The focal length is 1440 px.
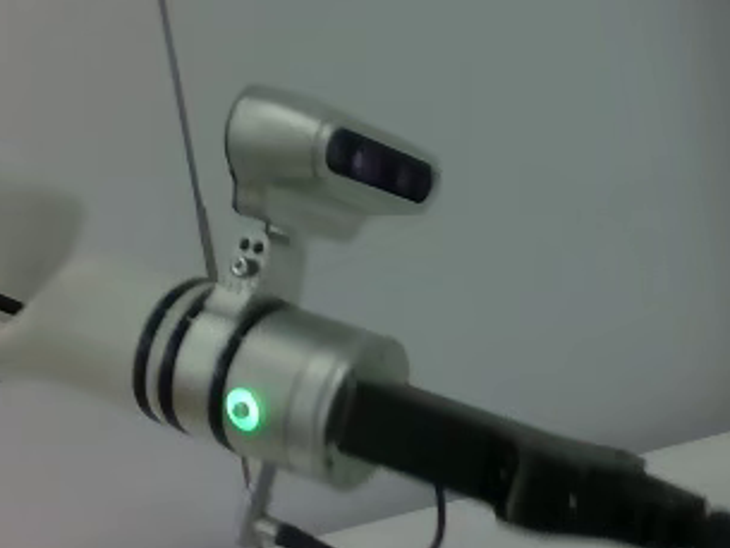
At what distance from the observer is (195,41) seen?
2.702 ft

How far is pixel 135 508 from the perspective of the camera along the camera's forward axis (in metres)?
0.860

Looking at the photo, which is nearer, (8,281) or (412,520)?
(8,281)

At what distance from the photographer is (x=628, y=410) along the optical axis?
0.954 meters

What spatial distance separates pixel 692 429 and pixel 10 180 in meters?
0.584

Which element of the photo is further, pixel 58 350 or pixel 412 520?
pixel 412 520

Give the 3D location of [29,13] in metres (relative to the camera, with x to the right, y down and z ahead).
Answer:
(-0.179, -0.140, 0.794)

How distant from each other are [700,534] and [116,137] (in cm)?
46.8

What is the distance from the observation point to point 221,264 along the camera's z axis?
2.769ft

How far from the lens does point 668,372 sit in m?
0.960

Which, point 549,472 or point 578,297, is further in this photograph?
point 578,297

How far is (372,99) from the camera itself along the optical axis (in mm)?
862

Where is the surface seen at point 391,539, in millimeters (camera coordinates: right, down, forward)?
(16, 157, 858)

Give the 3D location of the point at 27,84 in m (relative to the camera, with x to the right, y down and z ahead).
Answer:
(-0.182, -0.103, 0.800)

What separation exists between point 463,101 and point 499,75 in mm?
29

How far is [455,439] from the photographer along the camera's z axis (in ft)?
1.490

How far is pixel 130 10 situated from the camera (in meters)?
0.810

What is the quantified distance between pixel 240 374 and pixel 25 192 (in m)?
0.109

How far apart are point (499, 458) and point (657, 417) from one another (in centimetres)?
53.6

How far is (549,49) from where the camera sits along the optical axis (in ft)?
2.939

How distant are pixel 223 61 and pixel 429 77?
0.126 metres
